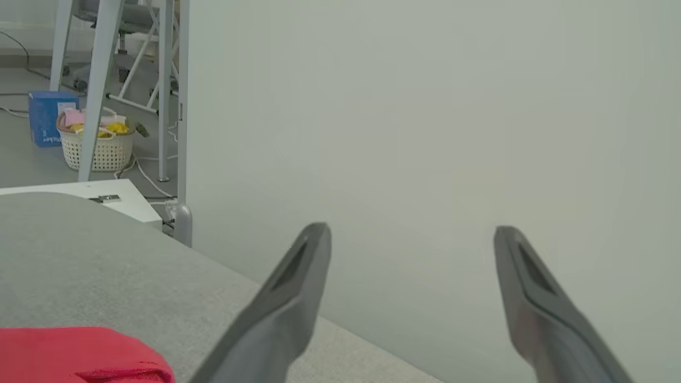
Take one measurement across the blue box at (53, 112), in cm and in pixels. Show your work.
Actual size ≈ 20.8 cm
Opposite edges: (53, 91), (53, 145)
Apparent size = 145 - 91 = 54 px
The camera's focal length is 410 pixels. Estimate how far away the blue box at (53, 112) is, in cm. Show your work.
Depth = focal length × actual size / apparent size = 410 × 20.8 / 54 = 157.9 cm
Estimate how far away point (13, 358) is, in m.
0.273
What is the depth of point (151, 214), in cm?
94.6
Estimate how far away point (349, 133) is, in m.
0.611
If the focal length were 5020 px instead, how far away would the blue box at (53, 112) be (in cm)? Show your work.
Depth = focal length × actual size / apparent size = 5020 × 20.8 / 54 = 1933.6 cm
